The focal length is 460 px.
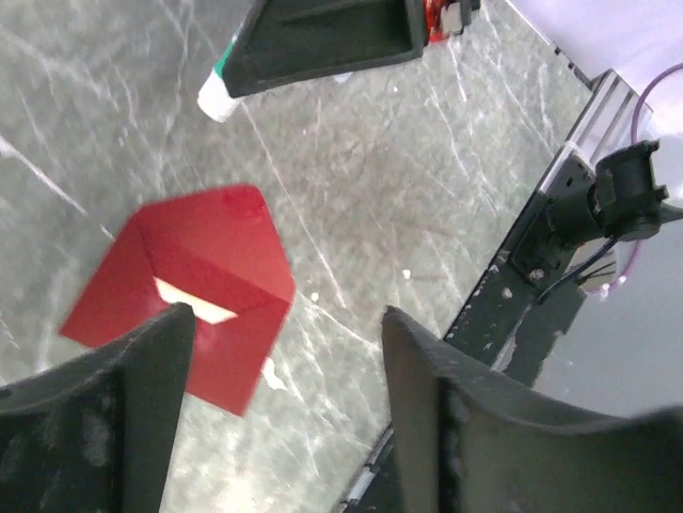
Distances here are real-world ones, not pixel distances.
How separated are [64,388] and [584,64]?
83.1 centimetres

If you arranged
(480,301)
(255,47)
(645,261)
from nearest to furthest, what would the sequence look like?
(255,47) → (480,301) → (645,261)

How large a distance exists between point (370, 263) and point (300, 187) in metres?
0.10

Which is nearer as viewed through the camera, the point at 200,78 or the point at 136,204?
the point at 136,204

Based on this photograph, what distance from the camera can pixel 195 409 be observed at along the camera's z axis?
379mm

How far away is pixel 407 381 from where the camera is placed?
4.43 inches

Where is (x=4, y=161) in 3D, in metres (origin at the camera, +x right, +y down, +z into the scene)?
(-0.280, -0.079, 0.360)

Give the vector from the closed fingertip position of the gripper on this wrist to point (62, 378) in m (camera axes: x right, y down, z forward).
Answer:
(-0.035, 0.004, -0.067)

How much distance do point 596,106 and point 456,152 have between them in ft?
0.90

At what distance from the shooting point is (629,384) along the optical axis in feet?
1.91

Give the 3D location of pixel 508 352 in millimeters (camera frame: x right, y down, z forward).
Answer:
(181, 104, 516)

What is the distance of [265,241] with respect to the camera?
42.8 cm

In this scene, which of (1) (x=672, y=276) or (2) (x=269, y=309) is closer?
(2) (x=269, y=309)

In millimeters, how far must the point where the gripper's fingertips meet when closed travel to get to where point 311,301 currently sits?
295

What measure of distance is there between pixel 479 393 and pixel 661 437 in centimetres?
4.2

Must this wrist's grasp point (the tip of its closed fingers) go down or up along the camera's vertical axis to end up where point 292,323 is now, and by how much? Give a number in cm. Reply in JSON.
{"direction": "down", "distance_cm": 4.4}

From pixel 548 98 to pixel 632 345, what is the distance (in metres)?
0.34

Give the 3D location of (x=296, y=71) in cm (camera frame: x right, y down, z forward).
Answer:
(-1.8, -7.3, 18.1)

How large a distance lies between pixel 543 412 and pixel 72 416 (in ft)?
0.24

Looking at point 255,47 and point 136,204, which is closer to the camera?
point 255,47

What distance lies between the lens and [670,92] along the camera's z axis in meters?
0.69

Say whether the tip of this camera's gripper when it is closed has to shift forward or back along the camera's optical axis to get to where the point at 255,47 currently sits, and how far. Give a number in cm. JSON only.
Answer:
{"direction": "forward", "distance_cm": 2.8}

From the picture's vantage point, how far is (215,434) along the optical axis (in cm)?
38.0

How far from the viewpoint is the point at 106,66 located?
41.1 centimetres

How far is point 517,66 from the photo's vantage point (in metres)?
0.64

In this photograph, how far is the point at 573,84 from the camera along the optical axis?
2.221 feet

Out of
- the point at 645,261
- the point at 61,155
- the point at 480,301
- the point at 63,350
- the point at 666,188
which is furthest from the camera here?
the point at 645,261
